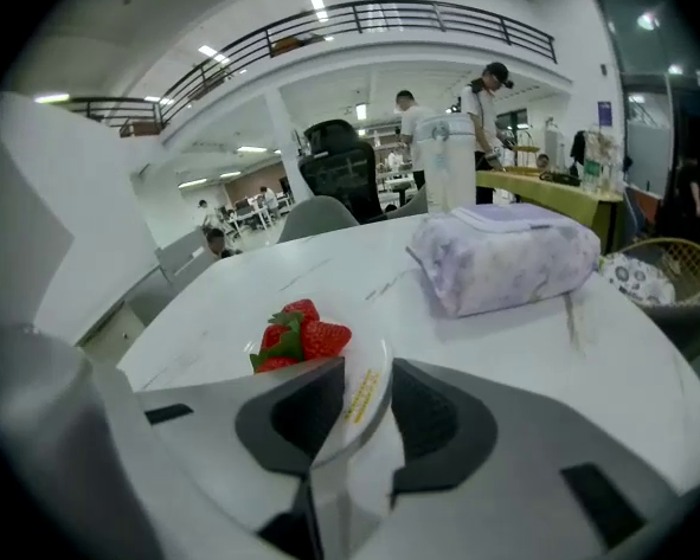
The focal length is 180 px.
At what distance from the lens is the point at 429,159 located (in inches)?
8.80

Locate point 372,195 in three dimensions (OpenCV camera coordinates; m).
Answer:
(0.122, -0.474, 0.938)

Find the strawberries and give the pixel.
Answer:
(299, 335)

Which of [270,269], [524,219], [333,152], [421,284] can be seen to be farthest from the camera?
[333,152]

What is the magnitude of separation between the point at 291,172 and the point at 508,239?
2838 mm

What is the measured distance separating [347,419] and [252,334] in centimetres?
13.4

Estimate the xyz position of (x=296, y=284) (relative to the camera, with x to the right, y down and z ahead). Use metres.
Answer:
(-0.074, 0.007, 0.244)

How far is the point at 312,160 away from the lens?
0.876 meters

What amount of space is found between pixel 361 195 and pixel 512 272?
98.3cm

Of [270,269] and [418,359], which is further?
[270,269]

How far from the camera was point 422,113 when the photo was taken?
1260 mm

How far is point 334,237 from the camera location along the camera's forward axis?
14.61 inches

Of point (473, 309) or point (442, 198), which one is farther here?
point (442, 198)

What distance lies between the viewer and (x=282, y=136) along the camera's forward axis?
6.610ft

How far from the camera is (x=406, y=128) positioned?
1373mm

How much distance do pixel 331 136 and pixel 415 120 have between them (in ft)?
4.013

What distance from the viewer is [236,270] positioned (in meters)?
0.362

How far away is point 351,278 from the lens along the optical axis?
0.221 metres
